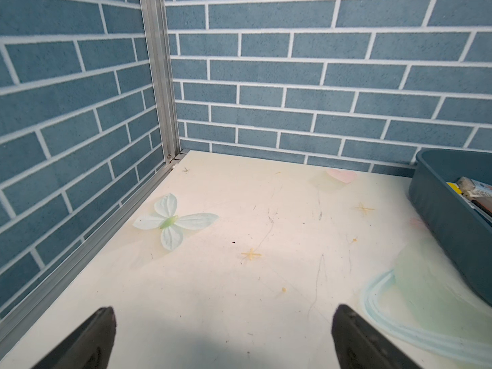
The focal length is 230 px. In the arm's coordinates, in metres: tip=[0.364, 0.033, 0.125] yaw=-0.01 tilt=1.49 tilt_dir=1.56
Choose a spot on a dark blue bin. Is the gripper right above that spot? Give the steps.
Dark blue bin: pixel (473, 255)
Going straight down, the gripper lands: below the image
Offset right in the image: about 0.255 m
Offset up in the image: about 0.104 m
Image right, in the arm's axes = (cos(yaw), sin(yaw)) = (cos(-0.01), sin(-0.01)) = (1.000, -0.010)
Image up, in the arm's axes = (-sin(yaw), cos(yaw)) = (0.010, 1.000)
Move = offset right * image right + offset up * image up = 0.255 * (1.000, -0.010) + 0.104 * (0.010, 1.000) = (0.256, 0.101) m
Goal = tip + move = (0.364, 0.033) + (0.256, 0.101) = (0.620, 0.134) m
Distance to move = sqrt(0.256^2 + 0.101^2) = 0.275 m
Lined up (within 0.02 m)? 0.275 >= 0.02, so no
